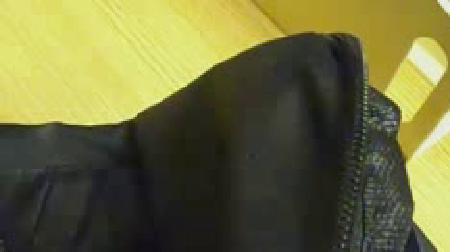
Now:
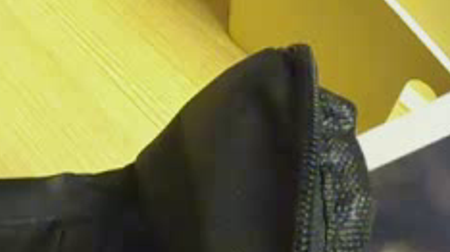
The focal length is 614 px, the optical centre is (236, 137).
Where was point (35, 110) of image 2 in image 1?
[31, 52]
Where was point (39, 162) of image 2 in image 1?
[31, 105]
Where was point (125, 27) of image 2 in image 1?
out of view
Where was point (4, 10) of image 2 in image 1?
out of view
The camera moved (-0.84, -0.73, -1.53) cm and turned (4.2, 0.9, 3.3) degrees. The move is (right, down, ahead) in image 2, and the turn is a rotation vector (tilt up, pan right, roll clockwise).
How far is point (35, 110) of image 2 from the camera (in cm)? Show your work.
In image 1: (31, 52)
Lens distortion: too large to triangulate
Depth ≈ 45.5 cm
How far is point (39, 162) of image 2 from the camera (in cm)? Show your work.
In image 1: (31, 105)
Lens distortion: too large to triangulate
Depth ≈ 42.9 cm
